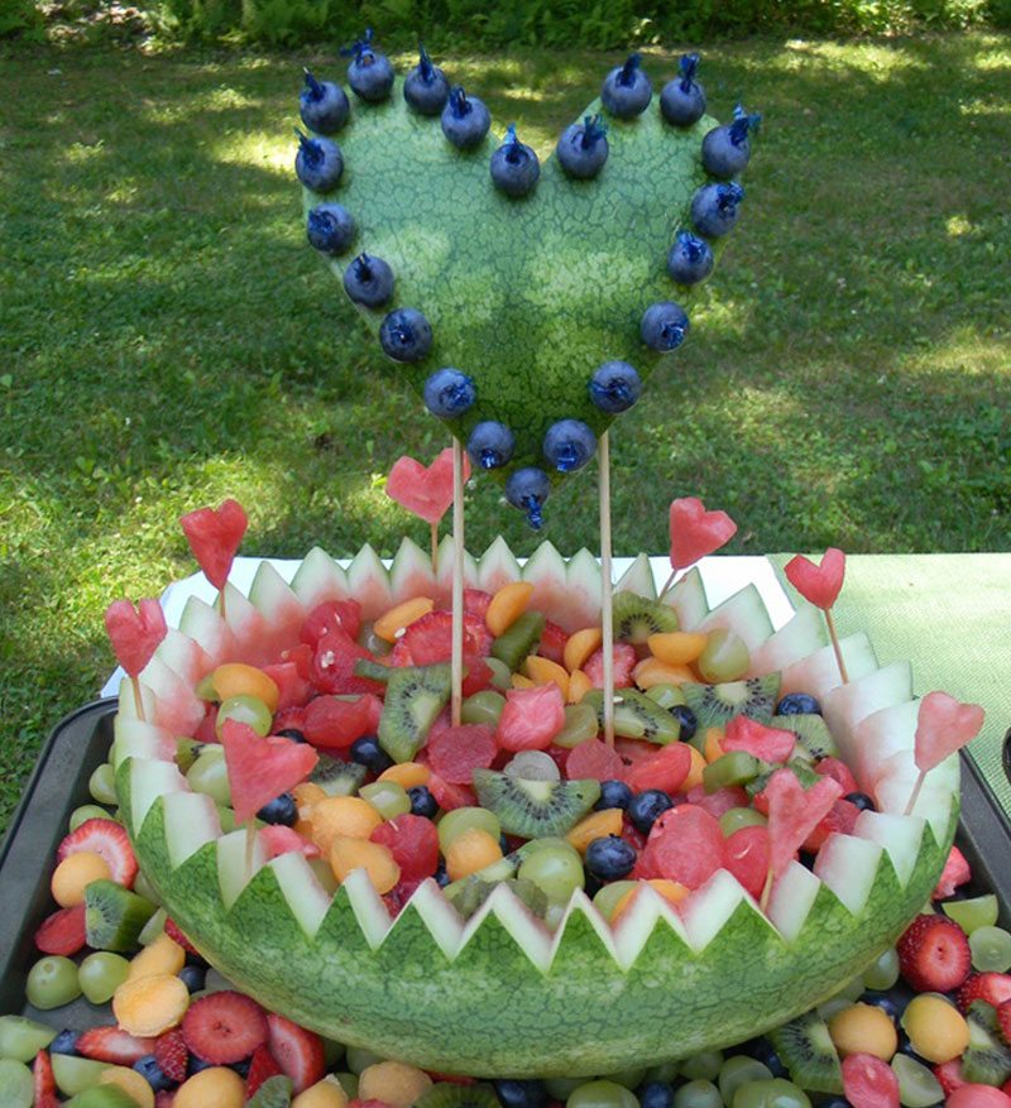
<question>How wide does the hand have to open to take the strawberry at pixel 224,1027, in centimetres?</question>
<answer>2.7 centimetres</answer>
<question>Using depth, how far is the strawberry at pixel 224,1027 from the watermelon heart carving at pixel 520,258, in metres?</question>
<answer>0.306 metres</answer>
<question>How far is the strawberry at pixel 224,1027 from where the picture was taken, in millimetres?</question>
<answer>724 millimetres</answer>
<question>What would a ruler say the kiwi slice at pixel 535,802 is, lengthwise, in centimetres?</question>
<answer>4.3 centimetres</answer>
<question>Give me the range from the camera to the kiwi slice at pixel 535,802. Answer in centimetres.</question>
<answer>73.4 centimetres</answer>
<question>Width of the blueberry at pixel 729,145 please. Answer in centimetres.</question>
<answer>1.7 centimetres</answer>
